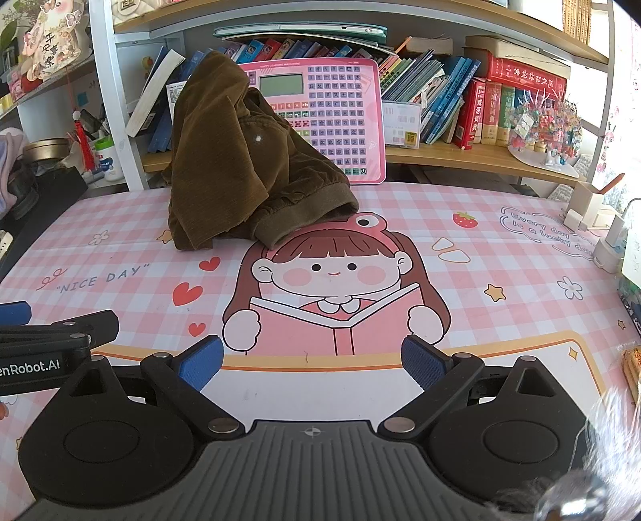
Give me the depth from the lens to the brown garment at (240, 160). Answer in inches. ~10.9 inches
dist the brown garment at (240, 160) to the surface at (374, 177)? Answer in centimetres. ~23.7 centimetres
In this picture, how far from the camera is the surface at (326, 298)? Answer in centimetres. ~27.5 centimetres
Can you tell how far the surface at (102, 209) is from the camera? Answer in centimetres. ~45.5 centimetres
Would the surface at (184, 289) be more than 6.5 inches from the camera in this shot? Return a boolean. True
